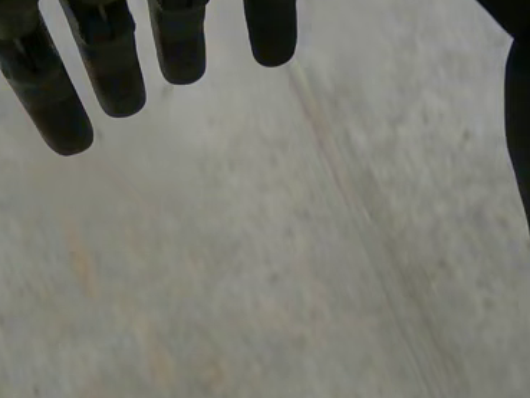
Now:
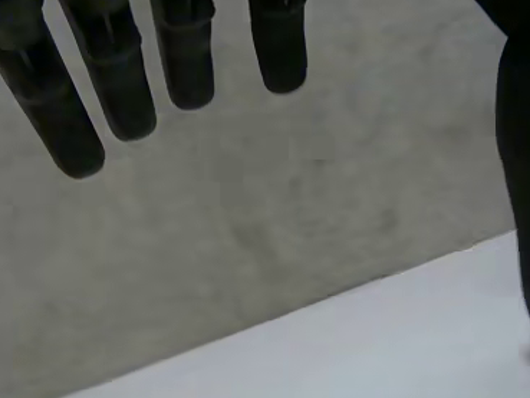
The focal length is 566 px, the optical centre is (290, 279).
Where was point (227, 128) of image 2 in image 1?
out of view
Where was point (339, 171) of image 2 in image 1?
out of view
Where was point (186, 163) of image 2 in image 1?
out of view
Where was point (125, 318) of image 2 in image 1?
out of view
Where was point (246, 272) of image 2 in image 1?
out of view
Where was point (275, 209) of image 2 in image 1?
out of view
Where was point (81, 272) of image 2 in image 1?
out of view
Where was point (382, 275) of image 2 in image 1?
out of view
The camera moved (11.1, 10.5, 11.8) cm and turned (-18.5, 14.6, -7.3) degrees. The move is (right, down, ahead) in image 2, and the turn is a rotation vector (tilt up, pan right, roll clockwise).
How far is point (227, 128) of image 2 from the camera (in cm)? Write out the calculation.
Match in image 1: out of view, so can't triangulate
Depth by eye ≈ 62.9 cm
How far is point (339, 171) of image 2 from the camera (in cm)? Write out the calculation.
Match in image 1: out of view, so can't triangulate
Depth by eye ≈ 68.5 cm
